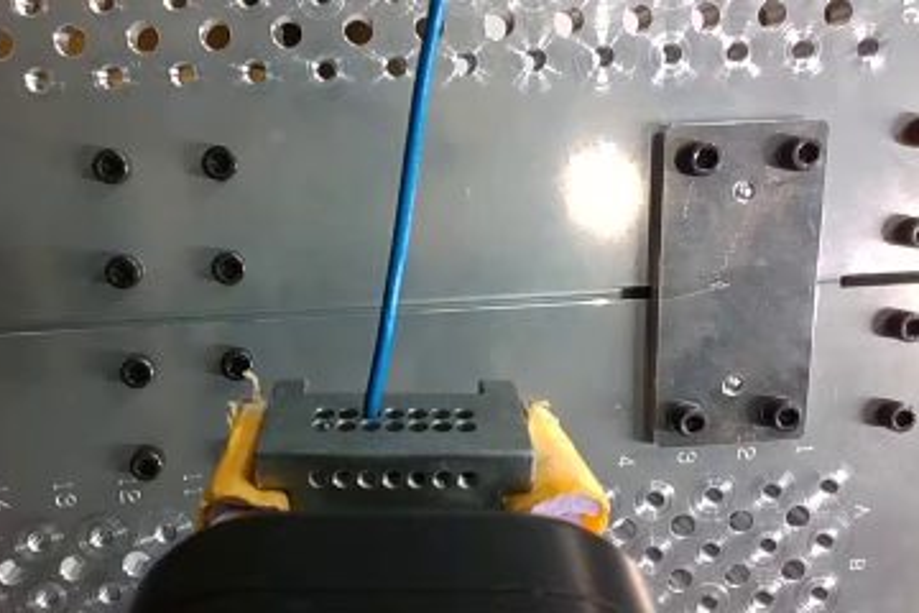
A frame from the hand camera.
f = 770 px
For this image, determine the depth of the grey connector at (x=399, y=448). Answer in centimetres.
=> approx. 11.2 centimetres
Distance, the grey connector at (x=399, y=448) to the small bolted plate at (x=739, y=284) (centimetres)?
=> approx. 16.6 centimetres
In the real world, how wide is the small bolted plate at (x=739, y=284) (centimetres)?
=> approx. 5.1 centimetres
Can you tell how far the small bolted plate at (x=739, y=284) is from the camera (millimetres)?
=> approx. 235 millimetres
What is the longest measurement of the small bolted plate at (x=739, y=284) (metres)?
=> approx. 0.099 metres
